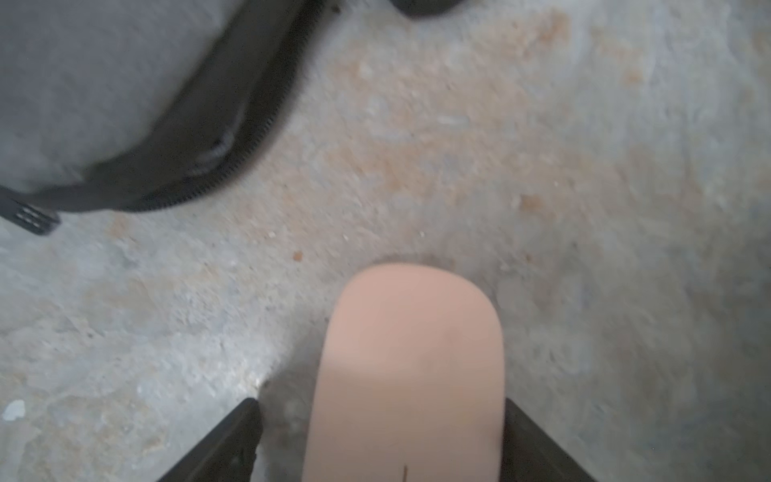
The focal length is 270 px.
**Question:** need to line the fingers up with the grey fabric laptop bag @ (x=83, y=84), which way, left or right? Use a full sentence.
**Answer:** With the gripper as reference, the grey fabric laptop bag @ (x=83, y=84) sits to the left.

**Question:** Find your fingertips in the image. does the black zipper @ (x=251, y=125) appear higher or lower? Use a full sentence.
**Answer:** In the image, the black zipper @ (x=251, y=125) appears higher than the fingertips.

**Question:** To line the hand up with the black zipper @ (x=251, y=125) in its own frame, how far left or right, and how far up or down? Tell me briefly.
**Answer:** It's 0.046 meters to the left and 0.081 meters up.

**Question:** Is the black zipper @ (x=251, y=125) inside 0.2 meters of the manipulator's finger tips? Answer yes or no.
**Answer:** Yes

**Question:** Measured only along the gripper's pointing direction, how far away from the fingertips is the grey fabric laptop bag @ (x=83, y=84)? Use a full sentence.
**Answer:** Looking down the gripper's axis, the fingertips are behind the grey fabric laptop bag @ (x=83, y=84) by 0.019 meters.

